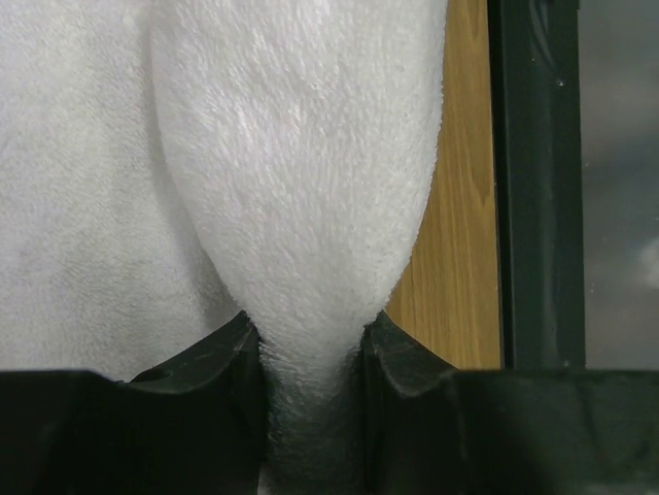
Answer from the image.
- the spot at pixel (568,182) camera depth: 13.7 in
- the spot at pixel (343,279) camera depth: 4.0 in
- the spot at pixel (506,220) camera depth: 11.5 in
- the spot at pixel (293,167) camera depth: 3.8 in
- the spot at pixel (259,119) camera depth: 3.7 in
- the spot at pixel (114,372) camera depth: 4.9 in
